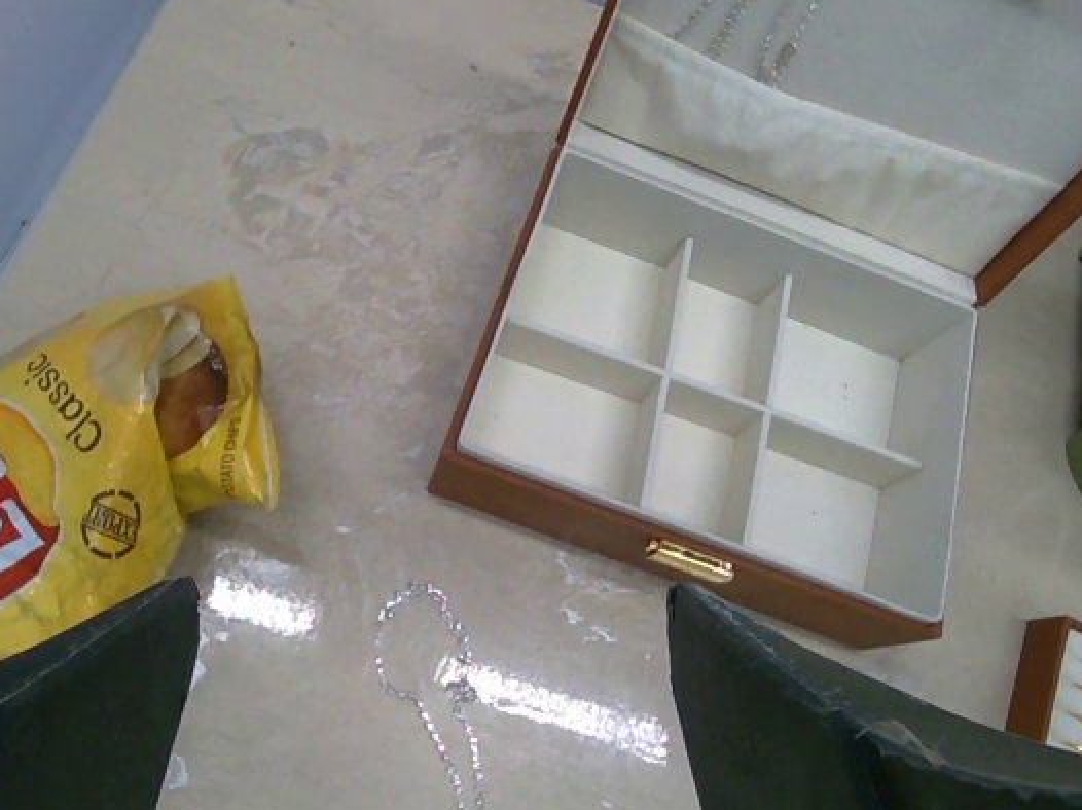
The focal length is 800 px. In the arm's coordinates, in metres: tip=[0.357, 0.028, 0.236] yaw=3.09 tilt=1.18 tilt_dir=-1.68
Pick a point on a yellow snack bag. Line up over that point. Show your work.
Yellow snack bag: pixel (19, 506)
Where the gripper would land: (378, 686)
Gap right in the image ≈ -0.134 m
Gap up in the image ≈ 0.056 m
Image right, in the arm's axes = (cos(yaw), sin(yaw)) = (cos(3.09), sin(3.09)) = (-0.999, 0.052)
Image up, in the arm's axes = (-sin(yaw), cos(yaw)) = (-0.052, -0.999)
Move = gap right × image right + gap up × image up = -0.134 × (-0.999, 0.052) + 0.056 × (-0.052, -0.999) = (0.131, -0.063) m
Goal = tip + move = (0.357, 0.028) + (0.131, -0.063) = (0.488, -0.035) m
Length of the move = √(0.131² + (-0.063)²) = 0.145 m
Already lined up (within 0.02 m)? 0.145 ≥ 0.02, so no
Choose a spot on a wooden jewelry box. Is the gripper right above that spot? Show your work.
Wooden jewelry box: pixel (714, 393)
Where the gripper would land: (378, 686)
Gap right in the image ≈ 0.156 m
Gap up in the image ≈ 0.137 m
Image right, in the arm's axes = (cos(yaw), sin(yaw)) = (cos(3.09), sin(3.09)) = (-0.999, 0.052)
Image up, in the arm's axes = (-sin(yaw), cos(yaw)) = (-0.052, -0.999)
Move = gap right × image right + gap up × image up = 0.156 × (-0.999, 0.052) + 0.137 × (-0.052, -0.999) = (-0.163, -0.129) m
Goal = tip + move = (0.357, 0.028) + (-0.163, -0.129) = (0.194, -0.101) m
Length of the move = √((-0.163)² + (-0.129)²) = 0.208 m
Lined up (within 0.02 m)? 0.208 ≥ 0.02, so no
